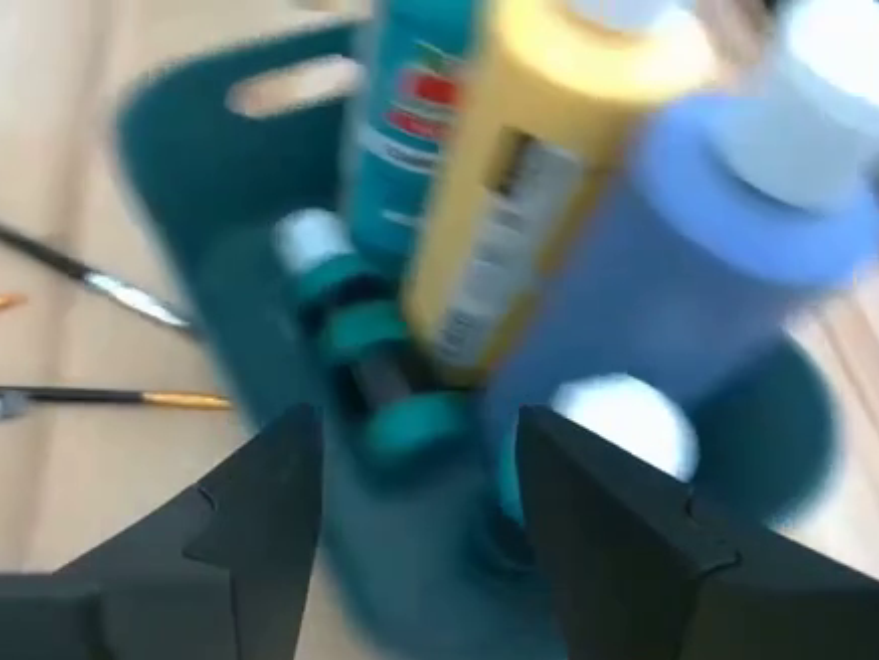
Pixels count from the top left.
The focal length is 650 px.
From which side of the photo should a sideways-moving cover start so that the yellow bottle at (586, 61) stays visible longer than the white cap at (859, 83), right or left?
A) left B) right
B) right
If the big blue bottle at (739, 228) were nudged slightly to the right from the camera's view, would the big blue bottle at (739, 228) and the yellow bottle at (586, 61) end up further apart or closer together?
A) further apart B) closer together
A) further apart
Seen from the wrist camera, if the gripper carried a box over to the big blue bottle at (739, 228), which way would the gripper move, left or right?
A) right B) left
A) right
